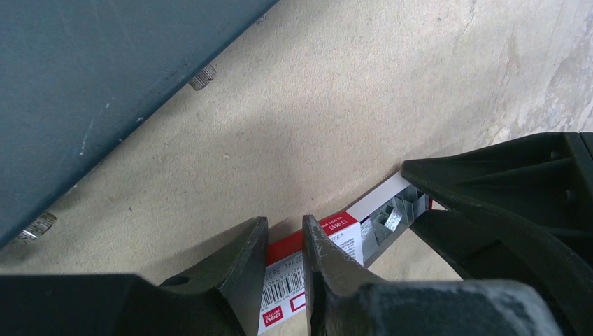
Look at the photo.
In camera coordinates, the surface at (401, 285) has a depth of 0.033 metres.
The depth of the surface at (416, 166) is 0.179 metres.
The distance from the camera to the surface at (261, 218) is 0.139 metres.
